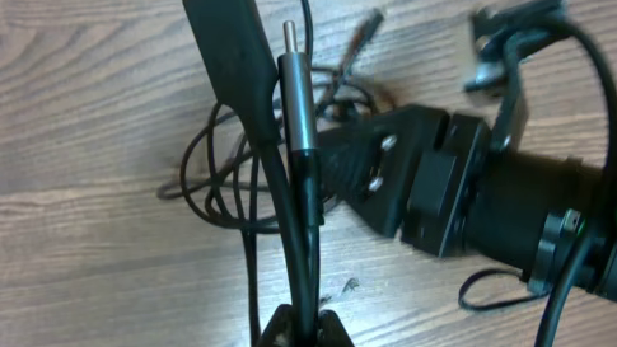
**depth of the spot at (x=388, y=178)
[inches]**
Roughly 7.7 inches

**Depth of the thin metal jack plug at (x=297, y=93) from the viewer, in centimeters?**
Roughly 9.9 centimeters

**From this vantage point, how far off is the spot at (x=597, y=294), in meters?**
Roughly 0.167 meters

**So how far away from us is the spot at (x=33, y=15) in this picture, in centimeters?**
Roughly 31.7 centimeters

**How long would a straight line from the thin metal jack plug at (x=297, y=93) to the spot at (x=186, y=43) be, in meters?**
Roughly 0.265 meters

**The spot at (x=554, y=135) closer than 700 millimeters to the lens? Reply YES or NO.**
YES

